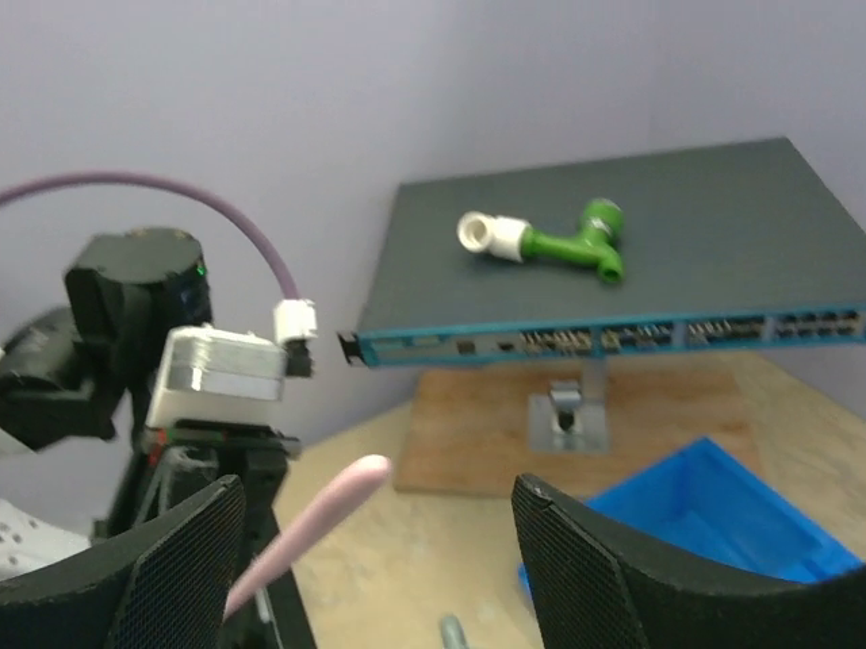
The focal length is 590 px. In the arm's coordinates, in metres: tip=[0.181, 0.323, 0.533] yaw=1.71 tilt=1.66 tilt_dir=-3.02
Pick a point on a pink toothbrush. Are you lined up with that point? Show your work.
Pink toothbrush: pixel (363, 476)
Going straight down, the gripper lands: below the picture
Offset right in the picture: about -0.010 m
Offset up in the picture: about 0.022 m
Picture right, in the arm's axes = (cos(yaw), sin(yaw)) = (cos(1.71), sin(1.71)) = (-0.139, 0.990)
Picture up, in the arm's axes = (-sin(yaw), cos(yaw)) = (-0.990, -0.139)
Move = offset right * picture right + offset up * picture up = -0.010 * (-0.139, 0.990) + 0.022 * (-0.990, -0.139) = (-0.020, -0.013) m
Target = tip + move = (0.181, 0.323) + (-0.020, -0.013) = (0.161, 0.310) m
Distance to move = sqrt((-0.020)^2 + (-0.013)^2) = 0.024 m
Lined up (within 0.02 m)? 0.024 >= 0.02, so no
